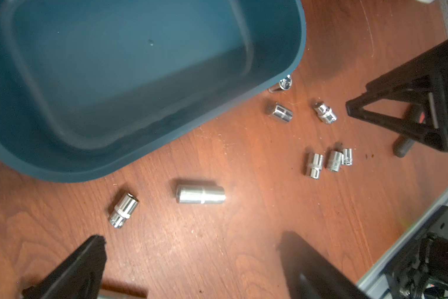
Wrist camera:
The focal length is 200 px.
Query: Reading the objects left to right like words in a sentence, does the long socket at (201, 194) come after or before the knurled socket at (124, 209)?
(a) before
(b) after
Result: (b)
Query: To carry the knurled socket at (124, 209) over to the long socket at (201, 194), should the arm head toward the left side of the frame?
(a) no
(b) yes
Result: (a)
